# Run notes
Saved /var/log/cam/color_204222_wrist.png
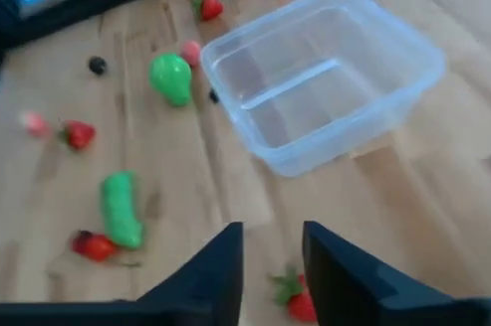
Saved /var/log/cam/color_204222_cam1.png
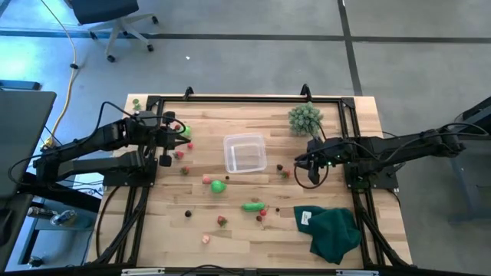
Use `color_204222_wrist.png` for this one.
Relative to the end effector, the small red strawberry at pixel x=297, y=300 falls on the right.
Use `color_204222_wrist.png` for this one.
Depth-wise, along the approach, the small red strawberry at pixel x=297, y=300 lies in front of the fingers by 96 millimeters.
